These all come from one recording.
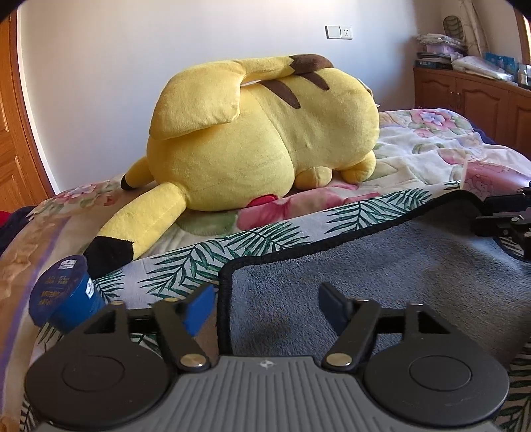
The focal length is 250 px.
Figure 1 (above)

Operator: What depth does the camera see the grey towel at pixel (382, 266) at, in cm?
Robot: Approximately 18 cm.
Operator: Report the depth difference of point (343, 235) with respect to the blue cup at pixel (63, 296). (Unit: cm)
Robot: Approximately 10 cm.
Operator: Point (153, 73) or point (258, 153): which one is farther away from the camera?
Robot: Point (153, 73).
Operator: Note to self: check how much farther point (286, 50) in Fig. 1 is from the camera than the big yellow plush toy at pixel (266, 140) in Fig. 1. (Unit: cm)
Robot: Approximately 73 cm.
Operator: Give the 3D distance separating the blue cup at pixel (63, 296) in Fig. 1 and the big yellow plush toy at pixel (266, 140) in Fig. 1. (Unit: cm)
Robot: Approximately 28 cm.
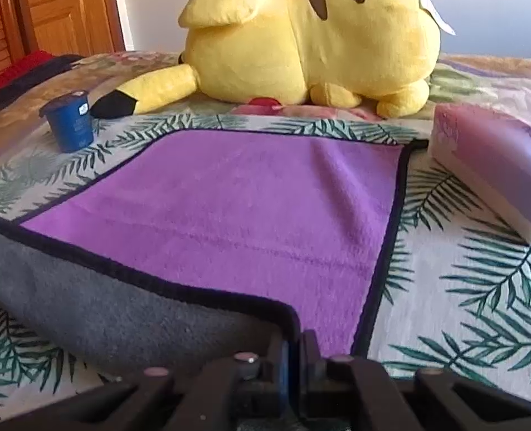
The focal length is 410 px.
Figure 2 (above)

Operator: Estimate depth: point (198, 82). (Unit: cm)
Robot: Approximately 56 cm.
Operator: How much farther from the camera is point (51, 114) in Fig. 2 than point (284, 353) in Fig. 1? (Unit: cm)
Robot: 30 cm.
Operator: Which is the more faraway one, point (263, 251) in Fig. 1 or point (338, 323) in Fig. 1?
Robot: Point (263, 251) in Fig. 1.
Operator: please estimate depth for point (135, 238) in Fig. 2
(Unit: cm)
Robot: Approximately 30 cm.
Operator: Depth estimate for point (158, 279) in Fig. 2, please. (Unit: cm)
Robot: Approximately 17 cm.
